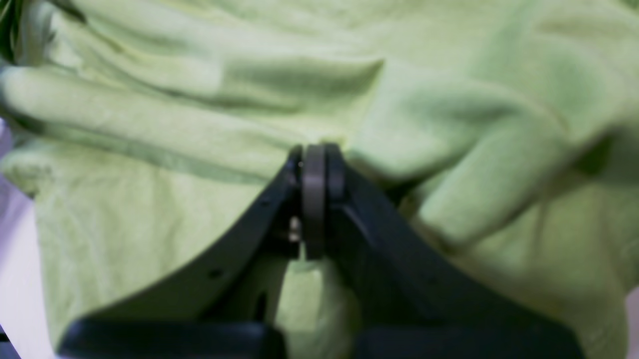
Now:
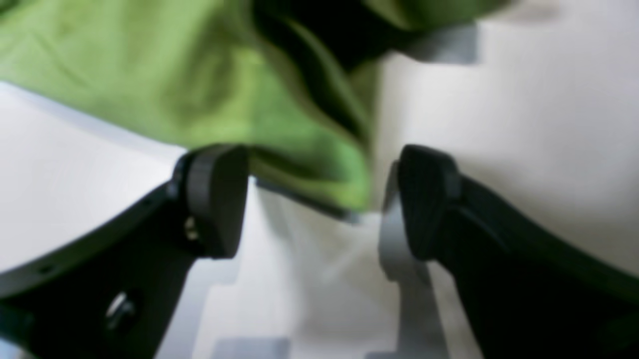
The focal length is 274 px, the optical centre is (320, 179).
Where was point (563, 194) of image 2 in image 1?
out of view
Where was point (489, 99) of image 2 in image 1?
out of view
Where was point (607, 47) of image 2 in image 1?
out of view
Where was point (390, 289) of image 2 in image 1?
out of view
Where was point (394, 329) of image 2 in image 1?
out of view
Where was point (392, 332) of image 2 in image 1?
out of view
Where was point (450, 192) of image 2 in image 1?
on the gripper
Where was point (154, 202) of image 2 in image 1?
on the gripper
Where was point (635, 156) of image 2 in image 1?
out of view
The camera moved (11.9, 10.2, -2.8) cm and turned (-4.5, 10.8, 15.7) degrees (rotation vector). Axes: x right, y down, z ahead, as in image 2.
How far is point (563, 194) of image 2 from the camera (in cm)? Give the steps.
In image 1: out of view, so can't triangulate
Depth by eye ≈ 11.2 cm
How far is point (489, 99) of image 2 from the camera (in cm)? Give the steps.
In image 1: out of view, so can't triangulate
Depth by eye ≈ 11.6 cm
